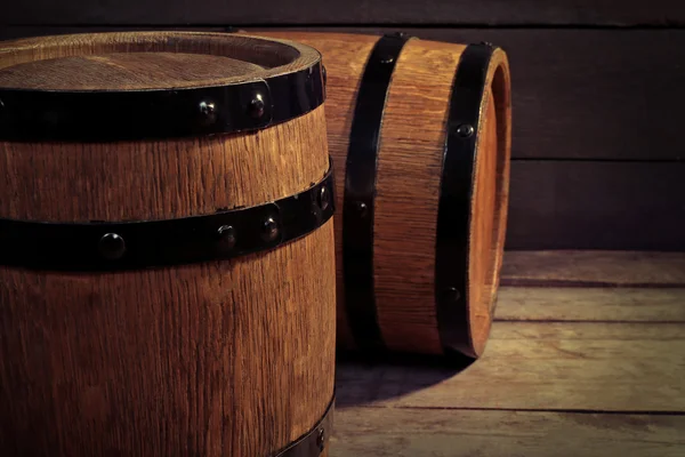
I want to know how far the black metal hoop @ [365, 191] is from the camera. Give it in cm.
Approx. 91.9 cm
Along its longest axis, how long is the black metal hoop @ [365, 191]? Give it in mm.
Approx. 198 mm
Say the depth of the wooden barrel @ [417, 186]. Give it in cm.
Approx. 91.6 cm
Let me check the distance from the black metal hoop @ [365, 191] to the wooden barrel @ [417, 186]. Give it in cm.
Approx. 3.3 cm
